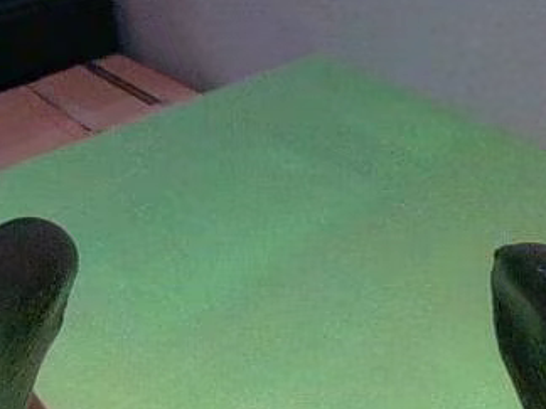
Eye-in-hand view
Of the point at (238,212) and the point at (86,17), the one with the larger depth is the point at (86,17).
From where the picture was taken, the point at (34,22) is about 84 centimeters away.
The distance from the camera to the point at (364,300) comes out to 44 centimeters.
